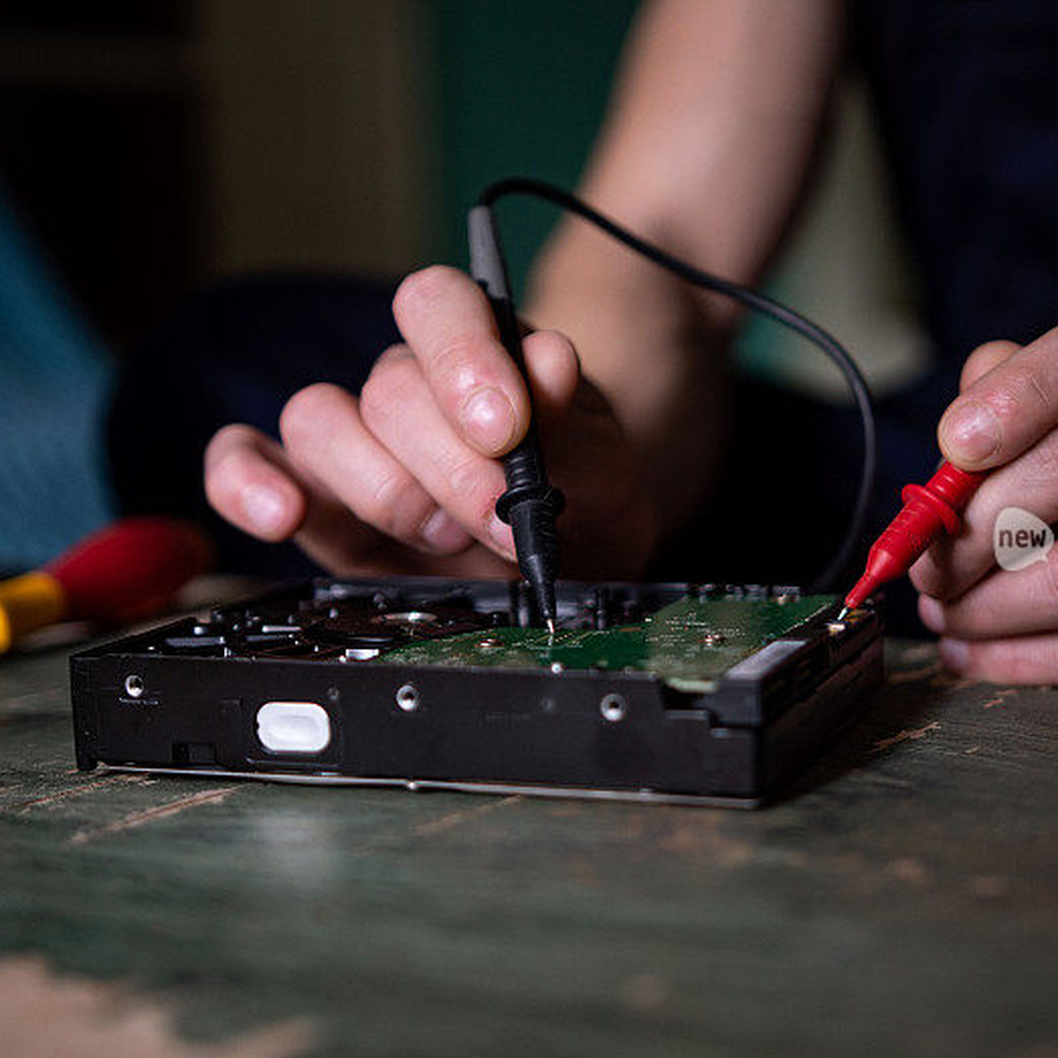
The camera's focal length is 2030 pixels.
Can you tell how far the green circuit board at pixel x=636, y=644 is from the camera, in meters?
Looks like 0.452 m.
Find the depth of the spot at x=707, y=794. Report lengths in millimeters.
424 mm from the camera.
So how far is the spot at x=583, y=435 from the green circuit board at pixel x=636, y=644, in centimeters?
Estimated: 14.7 cm.
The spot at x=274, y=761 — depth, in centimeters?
The depth is 44.7 cm.
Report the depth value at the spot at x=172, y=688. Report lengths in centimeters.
The spot at x=172, y=688 sits about 44.9 cm away.
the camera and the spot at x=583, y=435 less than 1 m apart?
Yes
